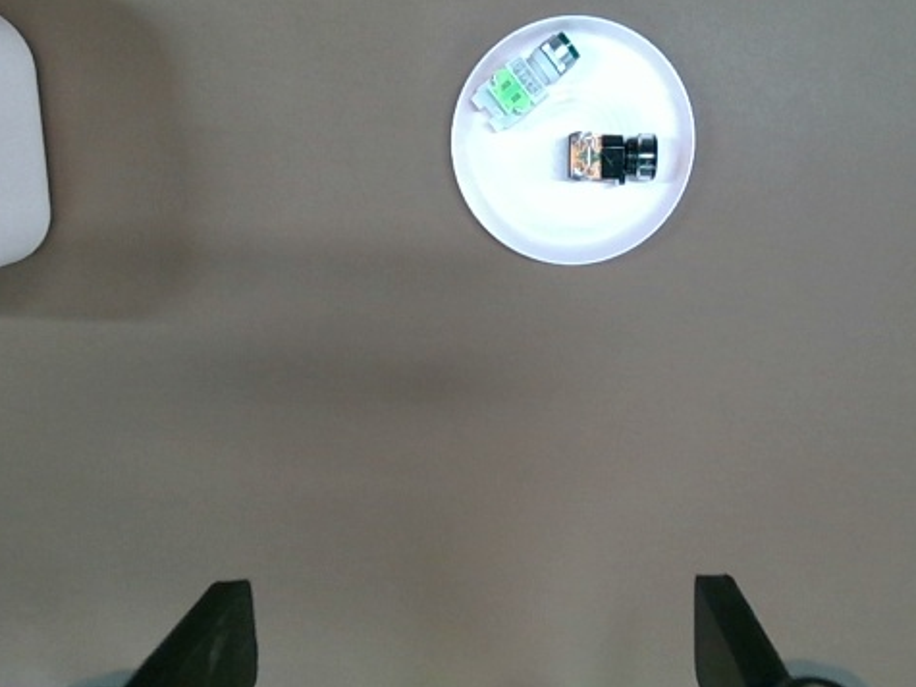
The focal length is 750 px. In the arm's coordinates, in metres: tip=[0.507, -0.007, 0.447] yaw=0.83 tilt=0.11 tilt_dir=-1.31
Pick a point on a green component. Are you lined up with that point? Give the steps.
Green component: pixel (508, 89)
Going straight down, the gripper lands at: (538, 276)
Gap right in the picture ≈ -0.021 m
Gap up in the picture ≈ 0.142 m
Picture right, in the arm's axes = (cos(yaw), sin(yaw)) = (cos(0.83), sin(0.83)) = (0.675, 0.738)
Picture up, in the arm's axes = (-sin(yaw), cos(yaw)) = (-0.738, 0.675)
Move = gap right × picture right + gap up × picture up = -0.021 × (0.675, 0.738) + 0.142 × (-0.738, 0.675) = (-0.119, 0.080) m
New position = tip + move = (0.507, -0.007) + (-0.119, 0.080) = (0.388, 0.073) m
Length of the move = √((-0.119)² + 0.080²) = 0.143 m
Lined up (within 0.02 m)? 0.143 ≥ 0.02, so no
